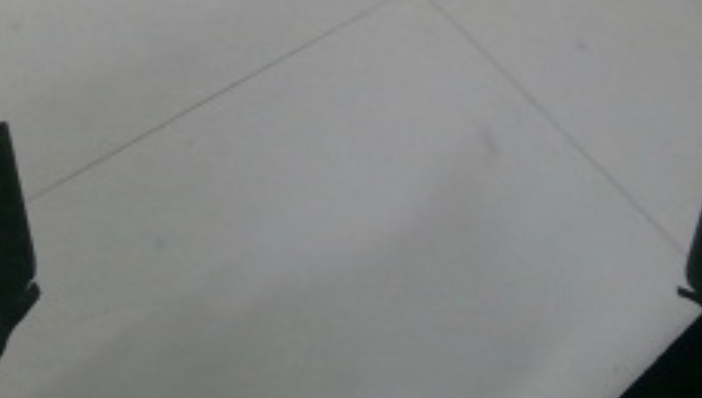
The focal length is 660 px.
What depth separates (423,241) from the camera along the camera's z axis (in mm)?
143

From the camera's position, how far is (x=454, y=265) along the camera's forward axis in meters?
0.142

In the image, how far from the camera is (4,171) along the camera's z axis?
0.248 ft

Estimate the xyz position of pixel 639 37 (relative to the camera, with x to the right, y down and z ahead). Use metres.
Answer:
(0.078, -0.044, 0.183)

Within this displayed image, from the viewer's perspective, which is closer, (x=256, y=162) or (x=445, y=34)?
(x=256, y=162)

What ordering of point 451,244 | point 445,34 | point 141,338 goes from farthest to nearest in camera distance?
point 445,34 > point 451,244 > point 141,338

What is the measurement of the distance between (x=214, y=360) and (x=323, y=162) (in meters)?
0.050

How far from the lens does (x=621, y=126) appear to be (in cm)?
16.8

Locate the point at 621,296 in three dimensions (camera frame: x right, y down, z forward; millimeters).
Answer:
(59, 21, 146)

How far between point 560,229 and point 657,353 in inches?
1.28

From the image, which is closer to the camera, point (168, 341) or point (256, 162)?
point (168, 341)

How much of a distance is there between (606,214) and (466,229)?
3.5 cm

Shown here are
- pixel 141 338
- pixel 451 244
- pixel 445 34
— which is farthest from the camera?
pixel 445 34

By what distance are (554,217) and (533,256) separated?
0.012 meters

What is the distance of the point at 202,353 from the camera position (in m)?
0.124

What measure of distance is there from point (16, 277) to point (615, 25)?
0.541 ft

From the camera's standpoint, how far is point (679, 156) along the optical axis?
6.56 inches

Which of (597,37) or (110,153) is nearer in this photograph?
(110,153)

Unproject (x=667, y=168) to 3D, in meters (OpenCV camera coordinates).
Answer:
(0.077, -0.007, 0.164)

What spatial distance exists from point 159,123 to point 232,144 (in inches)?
0.67

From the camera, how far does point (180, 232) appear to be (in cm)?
13.5

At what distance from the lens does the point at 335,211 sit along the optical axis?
14.3 cm

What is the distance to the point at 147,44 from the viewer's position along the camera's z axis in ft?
0.508
